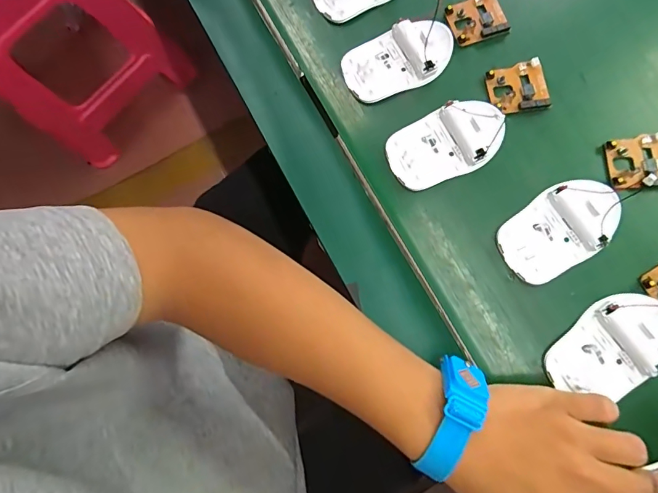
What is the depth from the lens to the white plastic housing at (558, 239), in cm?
32.5
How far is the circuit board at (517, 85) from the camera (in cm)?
36.4
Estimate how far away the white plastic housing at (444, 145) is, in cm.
34.4
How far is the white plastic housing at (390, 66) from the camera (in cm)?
36.5
